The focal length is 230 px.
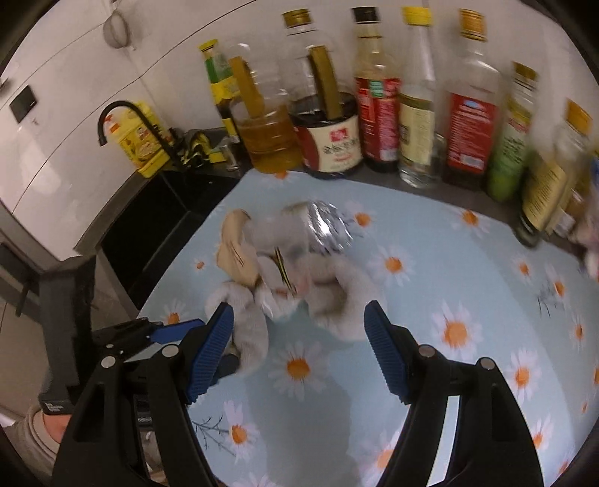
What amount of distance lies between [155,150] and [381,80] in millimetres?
665

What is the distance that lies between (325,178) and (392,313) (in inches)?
8.86

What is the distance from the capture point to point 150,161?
57.5 centimetres

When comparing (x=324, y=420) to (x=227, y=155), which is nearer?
(x=324, y=420)

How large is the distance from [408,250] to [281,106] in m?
0.273

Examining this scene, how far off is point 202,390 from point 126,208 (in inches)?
27.58

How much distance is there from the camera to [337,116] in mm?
257

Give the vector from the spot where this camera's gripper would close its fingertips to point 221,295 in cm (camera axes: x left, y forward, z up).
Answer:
(6.9, 6.5, -0.5)

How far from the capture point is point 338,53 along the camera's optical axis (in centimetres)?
24.5

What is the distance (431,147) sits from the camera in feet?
0.741

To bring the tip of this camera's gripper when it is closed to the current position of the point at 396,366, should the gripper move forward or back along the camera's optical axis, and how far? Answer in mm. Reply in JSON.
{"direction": "back", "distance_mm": 57}

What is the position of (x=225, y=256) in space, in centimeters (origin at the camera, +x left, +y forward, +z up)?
(8.7, 27.2, -0.9)

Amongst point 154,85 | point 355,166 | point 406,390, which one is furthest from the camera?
point 154,85

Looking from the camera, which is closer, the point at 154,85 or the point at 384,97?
the point at 384,97

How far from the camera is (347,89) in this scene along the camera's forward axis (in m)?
0.281

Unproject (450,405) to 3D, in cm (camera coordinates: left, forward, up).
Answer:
(-14.1, 13.7, -14.4)

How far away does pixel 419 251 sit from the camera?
237 millimetres

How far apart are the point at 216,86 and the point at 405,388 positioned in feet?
1.558

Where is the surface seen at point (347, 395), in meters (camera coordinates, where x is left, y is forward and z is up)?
(-0.047, 0.176, -0.135)

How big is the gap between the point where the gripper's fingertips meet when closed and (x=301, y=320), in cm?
11.0

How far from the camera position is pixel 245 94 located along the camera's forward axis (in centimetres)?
27.1

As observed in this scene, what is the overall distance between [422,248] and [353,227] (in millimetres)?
90

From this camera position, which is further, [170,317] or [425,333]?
[170,317]

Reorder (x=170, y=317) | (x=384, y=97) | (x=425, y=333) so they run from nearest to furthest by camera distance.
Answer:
(x=425, y=333)
(x=384, y=97)
(x=170, y=317)

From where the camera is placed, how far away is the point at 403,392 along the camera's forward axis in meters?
0.063

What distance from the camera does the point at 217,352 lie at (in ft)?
0.296

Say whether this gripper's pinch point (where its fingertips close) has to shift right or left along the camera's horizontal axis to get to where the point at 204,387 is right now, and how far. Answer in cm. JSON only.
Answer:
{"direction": "left", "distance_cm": 3.7}
